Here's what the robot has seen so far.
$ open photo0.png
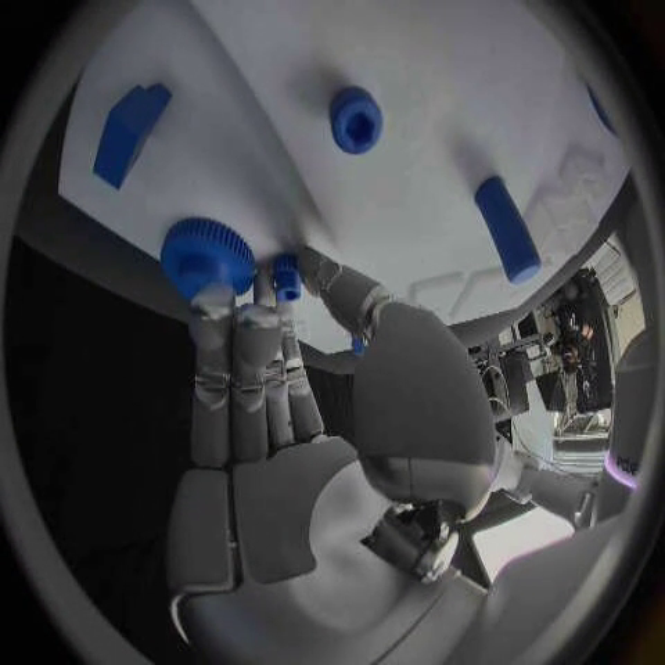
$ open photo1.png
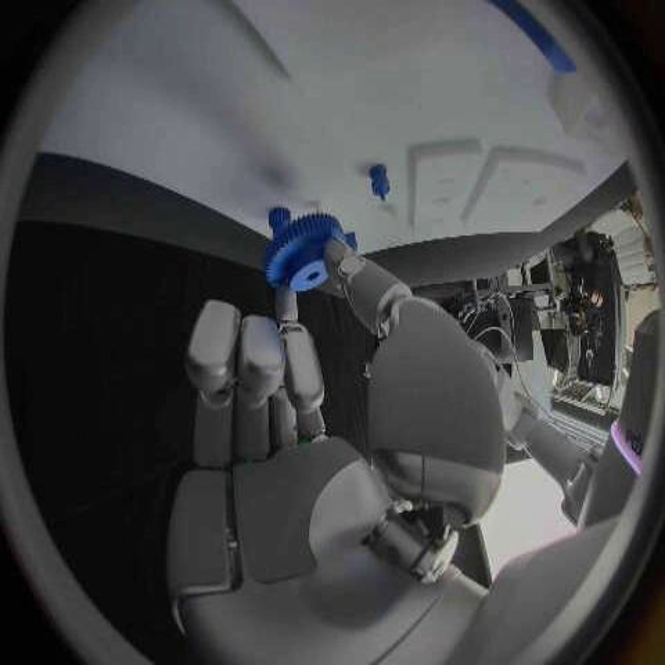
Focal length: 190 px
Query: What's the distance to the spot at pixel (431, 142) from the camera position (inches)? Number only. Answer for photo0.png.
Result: 1.9
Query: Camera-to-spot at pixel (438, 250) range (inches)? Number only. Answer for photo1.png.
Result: 11.7
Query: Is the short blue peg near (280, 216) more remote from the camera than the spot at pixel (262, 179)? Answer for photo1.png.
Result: Yep
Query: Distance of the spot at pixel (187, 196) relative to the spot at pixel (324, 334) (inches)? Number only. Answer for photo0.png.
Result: 8.6
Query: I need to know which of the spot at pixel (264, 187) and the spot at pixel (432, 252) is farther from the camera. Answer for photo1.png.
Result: spot at pixel (432, 252)
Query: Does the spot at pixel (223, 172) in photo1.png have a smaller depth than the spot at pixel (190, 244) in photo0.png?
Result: Nope
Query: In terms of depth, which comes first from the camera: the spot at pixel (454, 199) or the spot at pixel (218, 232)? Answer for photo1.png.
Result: spot at pixel (454, 199)
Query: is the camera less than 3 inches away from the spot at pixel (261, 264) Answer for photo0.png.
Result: Nope
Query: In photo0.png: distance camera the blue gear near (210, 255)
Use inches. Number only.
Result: 3.4
